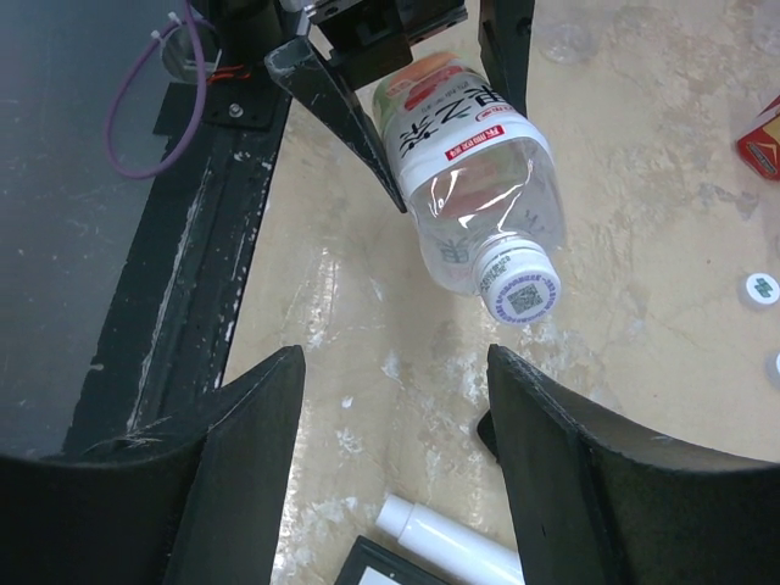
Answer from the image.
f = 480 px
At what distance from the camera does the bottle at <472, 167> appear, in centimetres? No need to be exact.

Maybe 21 cm.

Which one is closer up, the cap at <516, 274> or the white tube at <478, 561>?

The cap is closer.

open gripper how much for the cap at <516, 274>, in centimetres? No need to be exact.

3 cm or so.

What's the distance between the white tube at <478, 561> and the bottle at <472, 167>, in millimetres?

roughly 268 mm

